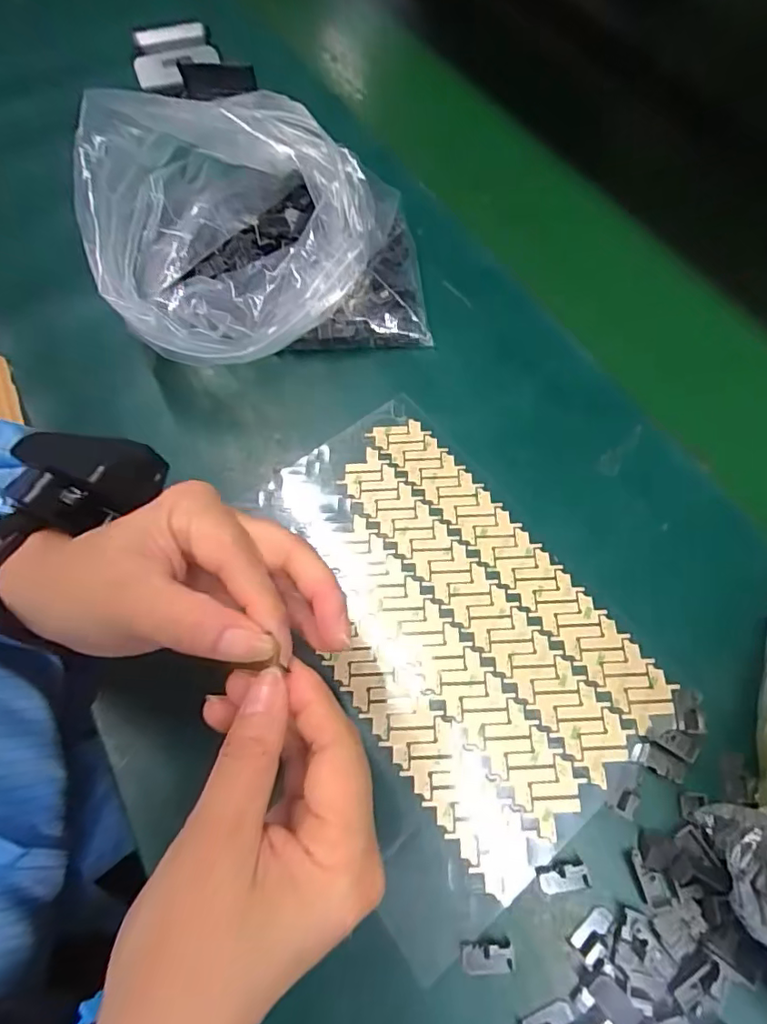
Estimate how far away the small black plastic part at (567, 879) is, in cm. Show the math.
Endpoints: (537, 883), (588, 874)
True span: about 2.3 cm
Apparent span = sqrt((588 - 537)^2 + (883 - 874)^2) = 52 px
Focal length: about 530 px
Depth = focal length * true span / apparent span = 530 * 2.3 / 52 = 23.4 cm
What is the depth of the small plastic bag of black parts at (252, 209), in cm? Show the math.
Endpoints: (77, 227), (407, 227)
True span: about 21.8 cm
Apparent span = 407 - 77 = 330 px
Depth = focal length * true span / apparent span = 530 * 21.8 / 330 = 35.0 cm
